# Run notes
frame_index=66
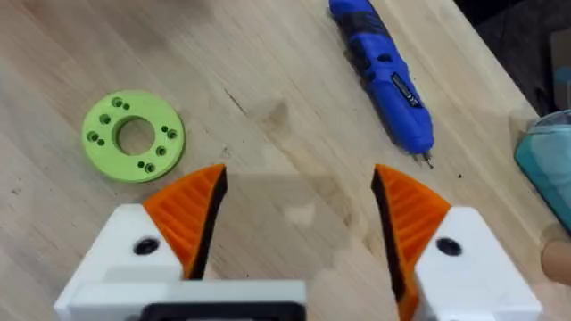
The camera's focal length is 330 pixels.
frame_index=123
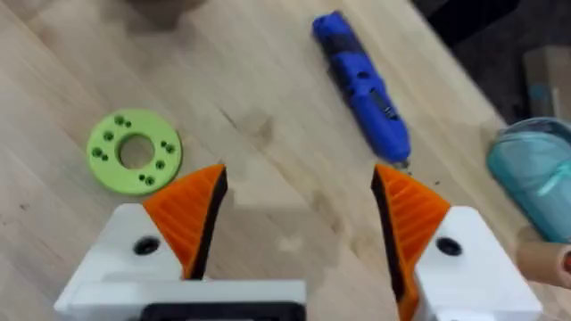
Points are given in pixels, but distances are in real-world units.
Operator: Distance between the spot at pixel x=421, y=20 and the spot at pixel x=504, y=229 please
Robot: 319 millimeters
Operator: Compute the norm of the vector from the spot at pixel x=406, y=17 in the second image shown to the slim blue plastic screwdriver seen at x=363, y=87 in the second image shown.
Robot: 158 millimeters
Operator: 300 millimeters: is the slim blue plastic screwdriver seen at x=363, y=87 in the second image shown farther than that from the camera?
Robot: Yep
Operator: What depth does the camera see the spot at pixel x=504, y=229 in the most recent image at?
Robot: 465 millimeters
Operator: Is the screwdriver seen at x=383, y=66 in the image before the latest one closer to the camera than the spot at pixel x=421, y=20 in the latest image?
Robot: Yep
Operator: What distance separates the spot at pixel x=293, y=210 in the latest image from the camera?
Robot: 384 millimeters
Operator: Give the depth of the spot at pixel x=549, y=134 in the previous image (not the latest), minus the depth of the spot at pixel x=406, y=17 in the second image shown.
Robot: -74 millimeters
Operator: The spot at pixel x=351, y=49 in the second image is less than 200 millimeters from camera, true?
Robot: Nope
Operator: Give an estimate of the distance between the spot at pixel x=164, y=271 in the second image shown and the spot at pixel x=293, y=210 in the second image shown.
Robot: 282 millimeters
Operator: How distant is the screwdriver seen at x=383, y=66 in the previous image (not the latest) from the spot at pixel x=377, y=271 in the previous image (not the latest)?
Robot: 231 millimeters
